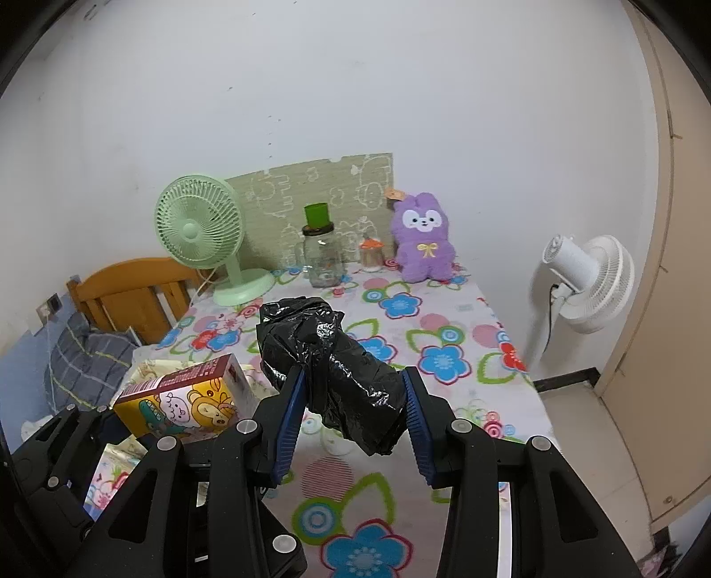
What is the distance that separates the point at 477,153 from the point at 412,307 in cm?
43.8

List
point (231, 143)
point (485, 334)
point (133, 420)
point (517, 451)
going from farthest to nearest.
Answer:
point (231, 143) → point (485, 334) → point (133, 420) → point (517, 451)

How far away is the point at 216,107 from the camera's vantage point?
513 millimetres

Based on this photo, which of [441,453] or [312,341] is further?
[312,341]

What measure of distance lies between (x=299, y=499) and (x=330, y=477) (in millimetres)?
43

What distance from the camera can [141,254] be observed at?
0.74 meters

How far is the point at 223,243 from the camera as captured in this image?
50.8 centimetres

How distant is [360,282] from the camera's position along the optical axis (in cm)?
62.7

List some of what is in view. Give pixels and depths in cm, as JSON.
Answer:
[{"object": "table", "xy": [445, 320], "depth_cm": 46.5}, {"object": "box", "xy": [178, 400], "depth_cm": 9.5}, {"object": "black bag", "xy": [338, 360], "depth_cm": 10.8}, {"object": "pale bag", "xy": [147, 369], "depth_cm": 29.8}, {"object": "plush", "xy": [425, 238], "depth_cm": 56.9}]

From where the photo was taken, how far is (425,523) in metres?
0.20

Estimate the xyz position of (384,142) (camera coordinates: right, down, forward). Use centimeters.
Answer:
(7.5, -38.8, 57.2)

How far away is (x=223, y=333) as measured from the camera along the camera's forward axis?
0.52 m

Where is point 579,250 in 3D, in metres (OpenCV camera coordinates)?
(0.572, -0.137, 0.506)

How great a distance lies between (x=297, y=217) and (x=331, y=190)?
0.11m

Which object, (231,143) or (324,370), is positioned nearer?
(324,370)

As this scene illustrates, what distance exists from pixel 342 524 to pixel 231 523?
0.776 ft

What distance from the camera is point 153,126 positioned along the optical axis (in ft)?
1.69

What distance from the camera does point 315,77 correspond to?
18.97 inches
